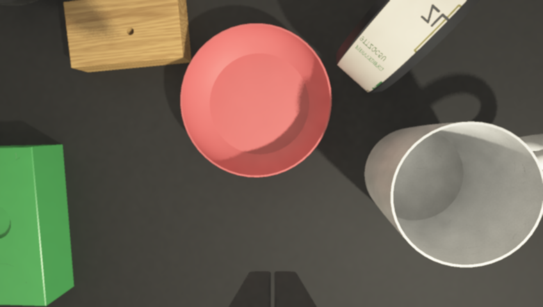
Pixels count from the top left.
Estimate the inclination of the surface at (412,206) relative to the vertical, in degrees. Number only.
90
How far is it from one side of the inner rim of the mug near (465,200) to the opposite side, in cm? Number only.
7
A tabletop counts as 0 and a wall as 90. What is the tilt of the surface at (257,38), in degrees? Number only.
57
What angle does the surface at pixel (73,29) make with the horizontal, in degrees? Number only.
0
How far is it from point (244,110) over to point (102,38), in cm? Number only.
11
